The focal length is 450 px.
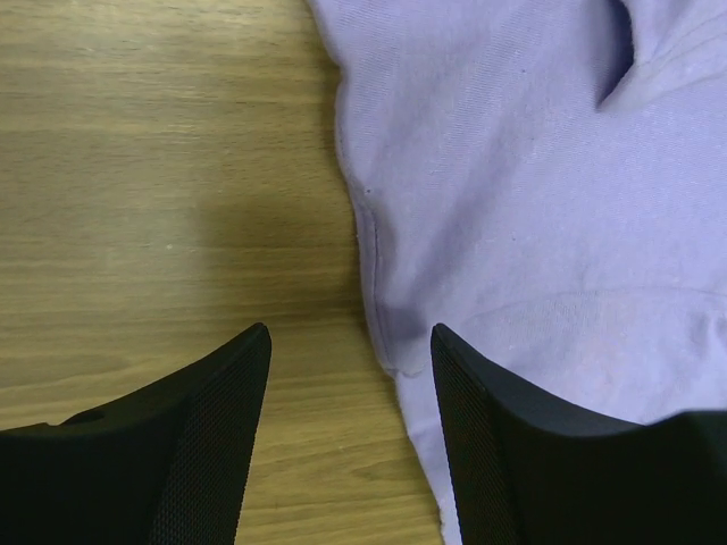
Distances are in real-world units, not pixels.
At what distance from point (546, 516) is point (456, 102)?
12.1 centimetres

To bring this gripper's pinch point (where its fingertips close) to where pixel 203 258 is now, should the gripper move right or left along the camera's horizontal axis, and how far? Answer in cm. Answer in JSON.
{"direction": "left", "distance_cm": 4.9}

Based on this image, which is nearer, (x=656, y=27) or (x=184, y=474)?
(x=184, y=474)

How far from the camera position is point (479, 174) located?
0.508 feet

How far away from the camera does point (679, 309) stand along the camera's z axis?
199 millimetres

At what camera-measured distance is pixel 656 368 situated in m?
0.211

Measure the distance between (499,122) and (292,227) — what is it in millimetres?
78

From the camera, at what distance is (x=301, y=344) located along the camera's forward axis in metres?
0.172

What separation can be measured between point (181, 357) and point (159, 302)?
23 mm

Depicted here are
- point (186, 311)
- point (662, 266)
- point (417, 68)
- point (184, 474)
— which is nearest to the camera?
point (184, 474)

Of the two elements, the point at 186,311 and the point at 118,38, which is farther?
the point at 186,311

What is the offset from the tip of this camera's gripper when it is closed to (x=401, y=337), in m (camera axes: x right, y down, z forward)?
(0.020, 0.004, 0.019)

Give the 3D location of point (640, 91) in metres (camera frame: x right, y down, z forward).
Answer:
(0.094, -0.064, 0.152)

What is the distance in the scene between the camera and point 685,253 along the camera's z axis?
0.610 feet

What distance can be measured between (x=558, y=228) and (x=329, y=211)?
8.9 centimetres

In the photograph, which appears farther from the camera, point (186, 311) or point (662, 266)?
point (662, 266)

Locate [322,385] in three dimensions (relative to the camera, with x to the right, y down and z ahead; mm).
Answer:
(-18, 44, 181)

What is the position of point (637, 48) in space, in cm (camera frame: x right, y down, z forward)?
(8.6, -7.3, 13.9)

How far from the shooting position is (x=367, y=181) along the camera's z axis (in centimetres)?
14.3

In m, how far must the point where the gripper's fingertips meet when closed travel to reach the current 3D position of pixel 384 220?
0.040

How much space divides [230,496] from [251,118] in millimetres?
106

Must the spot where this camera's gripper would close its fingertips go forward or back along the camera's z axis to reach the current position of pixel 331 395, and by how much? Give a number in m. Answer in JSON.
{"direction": "forward", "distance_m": 0.035}

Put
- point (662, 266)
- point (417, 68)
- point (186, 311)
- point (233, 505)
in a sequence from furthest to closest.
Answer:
point (662, 266) > point (186, 311) > point (417, 68) > point (233, 505)

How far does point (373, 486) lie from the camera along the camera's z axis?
8.27 inches

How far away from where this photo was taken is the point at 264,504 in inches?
7.93

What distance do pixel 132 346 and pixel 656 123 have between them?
8.11 inches

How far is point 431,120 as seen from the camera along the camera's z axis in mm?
142
